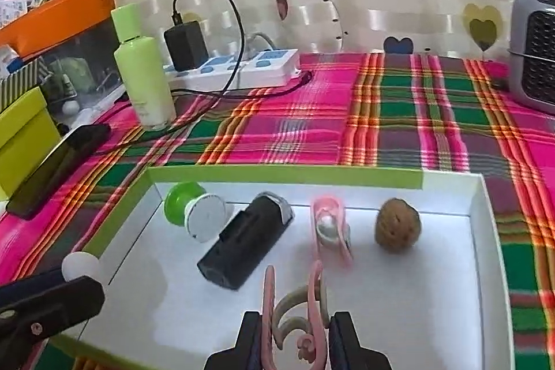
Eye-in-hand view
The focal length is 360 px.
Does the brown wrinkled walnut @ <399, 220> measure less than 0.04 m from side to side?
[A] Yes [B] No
[A]
